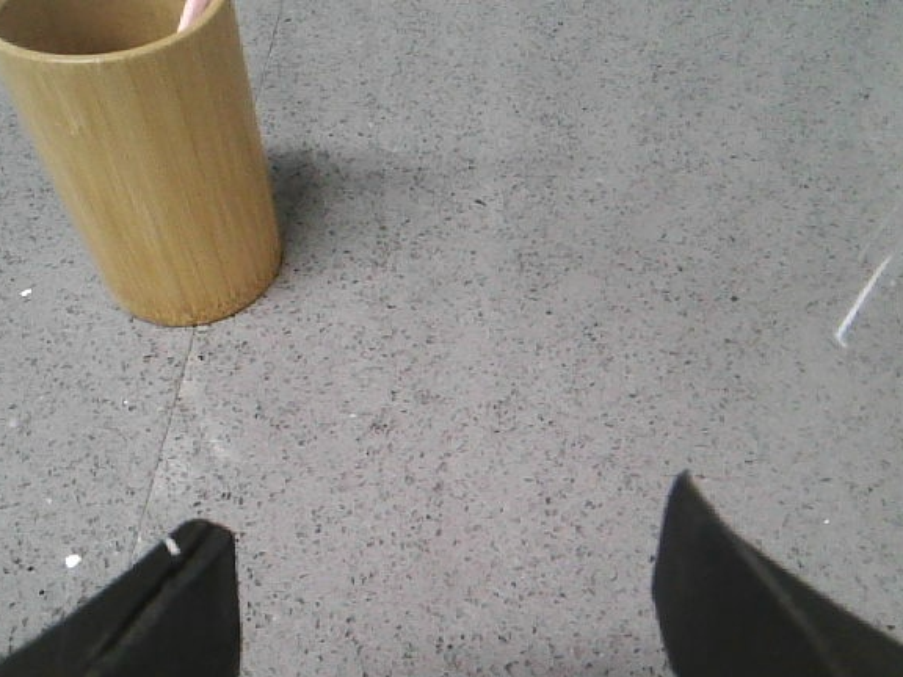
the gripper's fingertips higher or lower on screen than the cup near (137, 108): Lower
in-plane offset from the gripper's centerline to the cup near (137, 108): Left 0.096 m, up 0.058 m
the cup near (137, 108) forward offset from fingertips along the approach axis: 0.160 m
